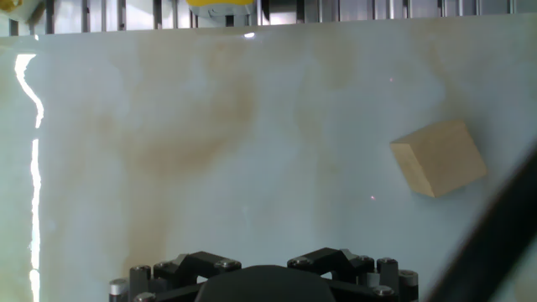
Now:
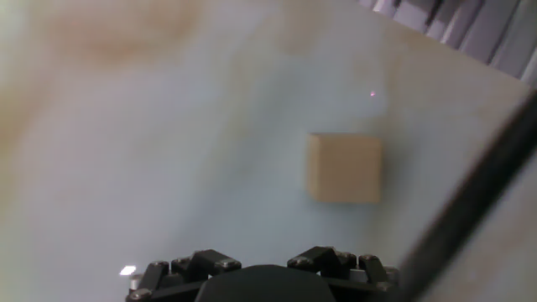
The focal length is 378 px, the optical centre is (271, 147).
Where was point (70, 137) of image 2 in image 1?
[244, 204]
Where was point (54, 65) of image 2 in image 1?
[212, 158]
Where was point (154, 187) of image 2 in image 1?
[320, 214]
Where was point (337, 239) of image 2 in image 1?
[471, 194]
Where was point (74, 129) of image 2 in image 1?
[244, 197]
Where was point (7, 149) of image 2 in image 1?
[202, 234]
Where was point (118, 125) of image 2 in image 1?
[275, 180]
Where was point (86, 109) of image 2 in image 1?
[247, 179]
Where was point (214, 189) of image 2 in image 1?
[363, 196]
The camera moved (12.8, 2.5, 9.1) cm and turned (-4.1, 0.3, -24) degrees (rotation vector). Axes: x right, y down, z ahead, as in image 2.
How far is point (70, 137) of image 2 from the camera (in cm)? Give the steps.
In image 1: (244, 204)
Lens distortion: small
With the camera's turn undone = (244, 204) rotated by (4.1, -0.3, 24) degrees = (227, 161)
Parallax in x = 227 - 70 = 157 px
Pixels from centre = 227 - 271 = -44 px
Depth = (focal length * move right - pixels from centre * move ahead) / parallax = (378 * 12.8 - (-44) * 9.1) / 157 = (4838.4 - (-400.4)) / 157 = 5238.8 / 157 = 33.4 cm
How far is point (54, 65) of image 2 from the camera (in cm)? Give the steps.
In image 1: (212, 158)
Lens distortion: small
With the camera's turn undone = (212, 158) rotated by (4.1, -0.3, 24) degrees = (216, 106)
Parallax in x = 216 - 54 = 162 px
Pixels from centre = 216 - 271 = -55 px
Depth = (focal length * move right - pixels from centre * move ahead) / parallax = (378 * 12.8 - (-55) * 9.1) / 162 = (4838.4 - (-500.5)) / 162 = 5338.9 / 162 = 33.0 cm
